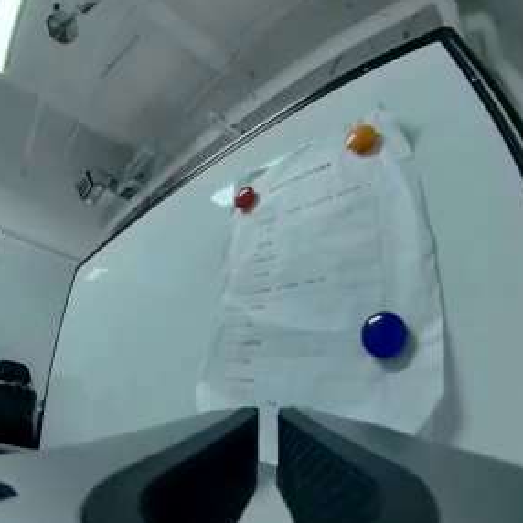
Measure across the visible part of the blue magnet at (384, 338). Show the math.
Real size: about 2.8 cm
Edge pixels: (384, 311), (384, 357)
Apparent size = 357 - 311 = 46 px
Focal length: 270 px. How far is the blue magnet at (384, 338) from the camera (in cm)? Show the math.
Depth = focal length * real size / apparent size = 270 * 2.8 / 46 = 16.4 cm
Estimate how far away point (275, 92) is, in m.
1.347
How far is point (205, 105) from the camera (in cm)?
222.0
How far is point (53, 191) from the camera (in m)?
2.538
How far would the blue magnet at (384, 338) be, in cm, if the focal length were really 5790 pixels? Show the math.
Depth = focal length * real size / apparent size = 5790 * 2.8 / 46 = 352.4 cm
